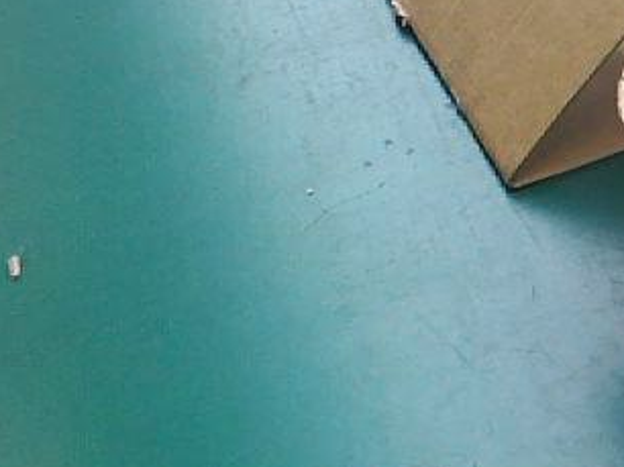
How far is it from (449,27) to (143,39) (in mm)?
145

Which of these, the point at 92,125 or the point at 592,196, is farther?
the point at 92,125

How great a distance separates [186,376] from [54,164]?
0.430 ft

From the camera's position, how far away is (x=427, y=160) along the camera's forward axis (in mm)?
383

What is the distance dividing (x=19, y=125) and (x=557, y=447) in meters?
0.274

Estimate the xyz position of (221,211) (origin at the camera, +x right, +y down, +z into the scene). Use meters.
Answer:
(-0.034, -0.008, 0.388)

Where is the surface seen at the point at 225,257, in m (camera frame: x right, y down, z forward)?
(-0.032, 0.009, 0.371)

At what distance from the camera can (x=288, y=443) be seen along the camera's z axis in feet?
1.029

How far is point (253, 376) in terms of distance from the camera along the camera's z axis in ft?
1.094

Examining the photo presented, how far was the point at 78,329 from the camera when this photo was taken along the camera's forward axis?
14.28 inches

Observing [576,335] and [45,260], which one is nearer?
[576,335]

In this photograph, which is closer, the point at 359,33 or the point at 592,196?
the point at 592,196

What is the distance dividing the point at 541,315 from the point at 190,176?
0.505ft

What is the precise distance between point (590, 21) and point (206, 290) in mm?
162

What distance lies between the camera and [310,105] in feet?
1.373

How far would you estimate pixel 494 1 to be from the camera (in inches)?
15.20

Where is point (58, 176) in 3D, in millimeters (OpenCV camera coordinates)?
(-102, -23, 420)

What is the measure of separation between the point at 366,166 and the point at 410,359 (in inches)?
3.67

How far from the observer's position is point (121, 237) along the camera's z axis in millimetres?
389

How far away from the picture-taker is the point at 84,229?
15.58 inches

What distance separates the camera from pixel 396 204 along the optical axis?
37.1 centimetres
